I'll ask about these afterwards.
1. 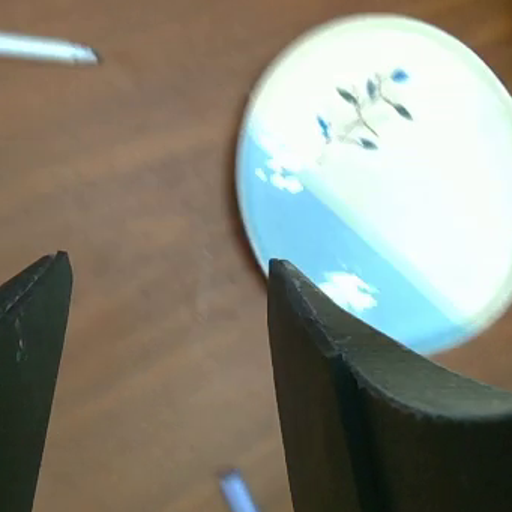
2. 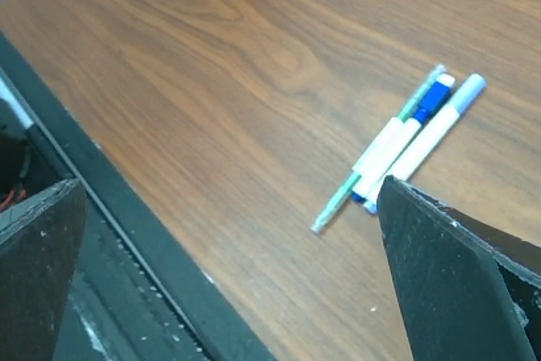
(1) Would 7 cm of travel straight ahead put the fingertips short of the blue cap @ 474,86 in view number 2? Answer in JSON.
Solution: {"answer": true}
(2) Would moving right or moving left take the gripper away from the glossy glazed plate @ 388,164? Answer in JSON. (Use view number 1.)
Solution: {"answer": "left"}
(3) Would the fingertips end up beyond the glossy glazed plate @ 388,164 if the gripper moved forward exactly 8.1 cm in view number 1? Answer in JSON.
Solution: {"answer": false}
